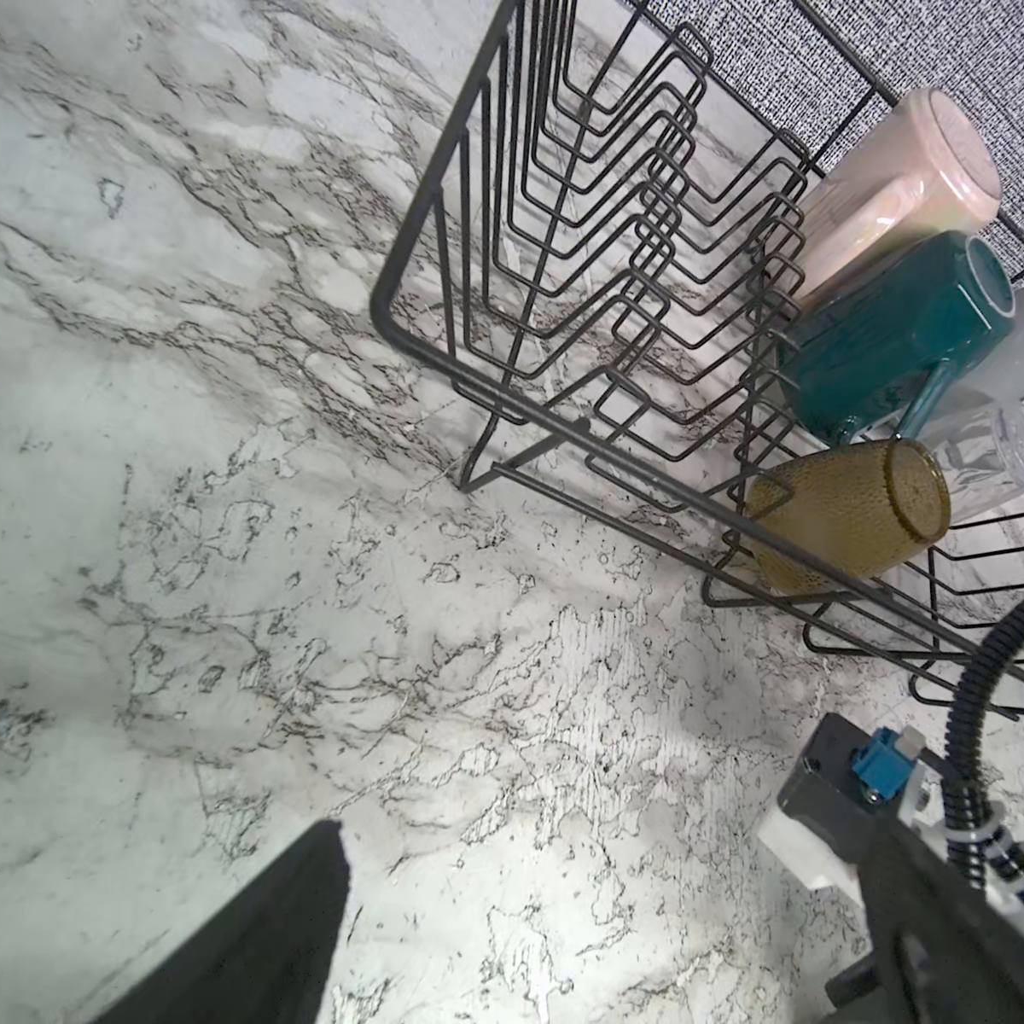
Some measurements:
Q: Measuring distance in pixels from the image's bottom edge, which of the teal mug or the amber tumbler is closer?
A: the amber tumbler
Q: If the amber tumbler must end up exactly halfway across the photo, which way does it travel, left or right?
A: left
